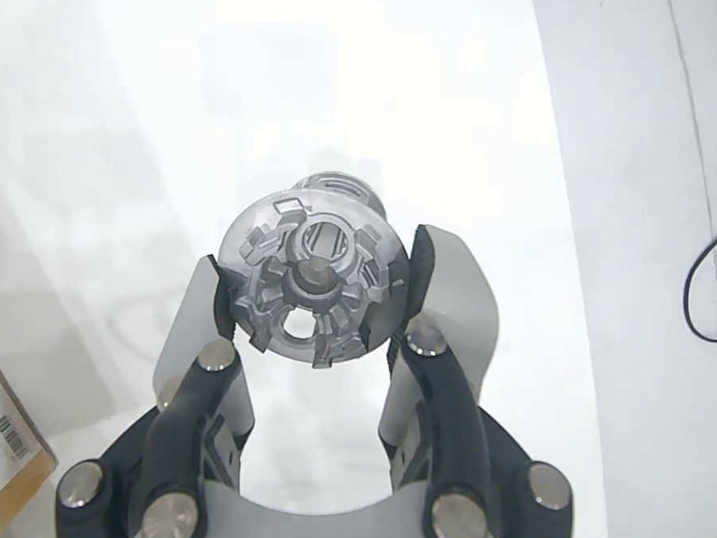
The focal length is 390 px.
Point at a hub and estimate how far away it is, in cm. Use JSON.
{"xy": [304, 297], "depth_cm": 11.0}
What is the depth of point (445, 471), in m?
0.06
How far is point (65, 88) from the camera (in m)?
0.20
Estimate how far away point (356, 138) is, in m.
0.20
